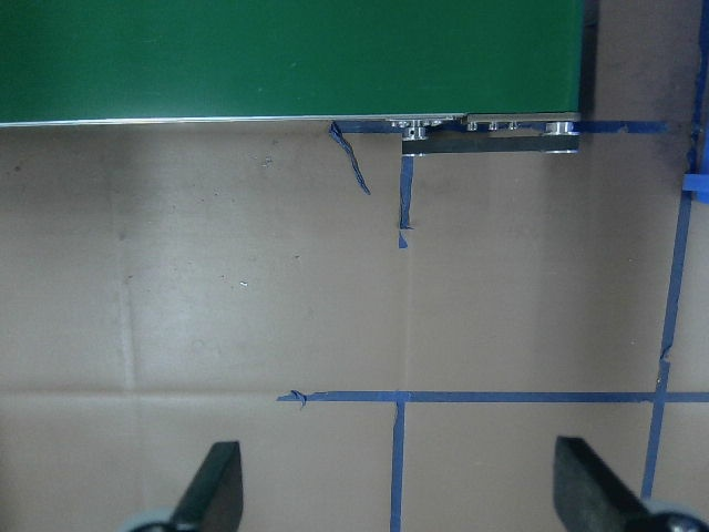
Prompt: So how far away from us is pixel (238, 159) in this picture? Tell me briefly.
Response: Roughly 43.6 cm from the viewpoint.

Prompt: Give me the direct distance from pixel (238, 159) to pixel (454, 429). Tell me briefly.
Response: ~31.4 cm

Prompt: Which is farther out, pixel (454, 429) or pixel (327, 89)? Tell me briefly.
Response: My answer is pixel (454, 429).

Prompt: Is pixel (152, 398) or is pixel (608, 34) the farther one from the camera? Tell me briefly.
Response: Pixel (152, 398), it's more distant.

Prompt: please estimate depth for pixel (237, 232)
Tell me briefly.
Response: Close to 44.9 cm.

